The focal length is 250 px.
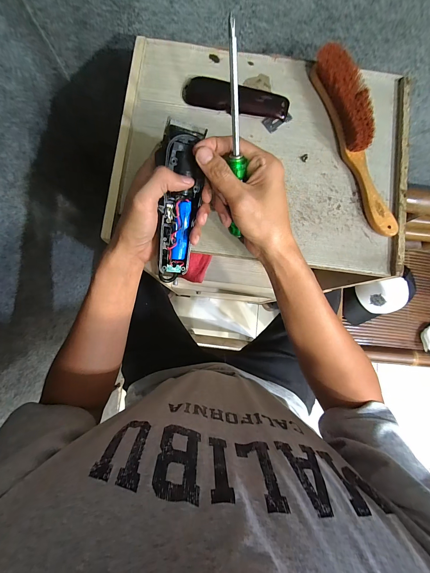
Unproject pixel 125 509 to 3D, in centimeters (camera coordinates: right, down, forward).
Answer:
(-6.5, 16.3, 18.5)

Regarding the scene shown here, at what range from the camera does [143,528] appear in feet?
0.574

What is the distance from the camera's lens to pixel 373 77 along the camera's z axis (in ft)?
1.228

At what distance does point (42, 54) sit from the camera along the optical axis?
440 mm

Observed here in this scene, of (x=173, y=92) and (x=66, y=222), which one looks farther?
(x=66, y=222)

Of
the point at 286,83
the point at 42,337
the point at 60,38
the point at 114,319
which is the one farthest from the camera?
the point at 42,337

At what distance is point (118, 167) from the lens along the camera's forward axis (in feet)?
1.094

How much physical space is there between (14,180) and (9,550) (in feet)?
1.644

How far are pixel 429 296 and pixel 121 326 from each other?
110.1 cm

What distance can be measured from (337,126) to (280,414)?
411mm

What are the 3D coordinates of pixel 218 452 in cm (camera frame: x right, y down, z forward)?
(0.3, 16.4, 25.0)

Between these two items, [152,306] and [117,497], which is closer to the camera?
[117,497]

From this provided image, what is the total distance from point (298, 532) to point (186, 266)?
25.9 centimetres

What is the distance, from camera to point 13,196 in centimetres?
44.0

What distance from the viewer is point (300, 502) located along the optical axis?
8.15 inches

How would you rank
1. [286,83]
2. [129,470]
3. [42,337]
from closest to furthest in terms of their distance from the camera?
[129,470]
[286,83]
[42,337]

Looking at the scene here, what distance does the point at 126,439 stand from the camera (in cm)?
24.5

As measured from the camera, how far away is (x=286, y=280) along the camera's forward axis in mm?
299

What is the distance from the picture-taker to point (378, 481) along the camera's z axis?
0.819 feet

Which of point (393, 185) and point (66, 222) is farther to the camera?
point (66, 222)

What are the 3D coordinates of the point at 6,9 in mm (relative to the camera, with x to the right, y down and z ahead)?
(-311, -412, 377)

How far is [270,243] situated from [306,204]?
12.0 cm
